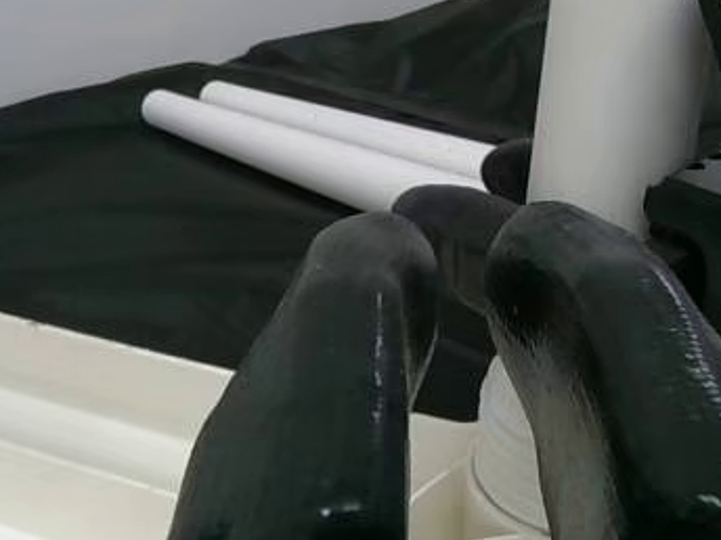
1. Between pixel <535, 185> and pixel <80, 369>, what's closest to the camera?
Pixel <535, 185>
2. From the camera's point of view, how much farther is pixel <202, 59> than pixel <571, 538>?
About 60.8 centimeters
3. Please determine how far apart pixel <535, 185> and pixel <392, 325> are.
About 13.2 centimeters
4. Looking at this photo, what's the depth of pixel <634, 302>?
About 7.1 centimeters
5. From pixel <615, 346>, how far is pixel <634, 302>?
About 0.5 centimeters
